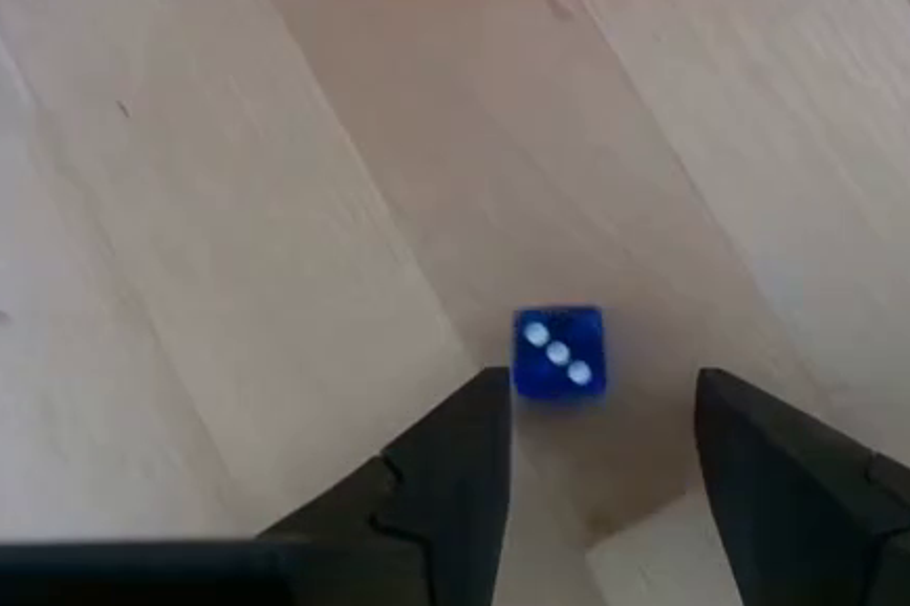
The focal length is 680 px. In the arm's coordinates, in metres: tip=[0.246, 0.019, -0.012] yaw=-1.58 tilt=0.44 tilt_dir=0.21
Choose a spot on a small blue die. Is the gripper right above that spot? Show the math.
Small blue die: at (556, 353)
Spot straight below the gripper: (615, 399)
Offset right in the image ≈ -0.008 m
Offset up in the image ≈ 0.008 m
Image right, in the arm's axes = (cos(yaw), sin(yaw)) = (cos(-1.58), sin(-1.58)) = (-0.009, -1.000)
Image up, in the arm's axes = (-sin(yaw), cos(yaw)) = (1.000, -0.009)
Move = offset right × image right + offset up × image up = -0.008 × (-0.009, -1.000) + 0.008 × (1.000, -0.009) = (0.008, 0.008) m
New position = tip + move = (0.246, 0.019) + (0.008, 0.008) = (0.254, 0.027) m
Distance to move = √(0.008² + 0.008²) = 0.011 m
Lined up (within 0.02 m)? 0.011 < 0.02, so yes
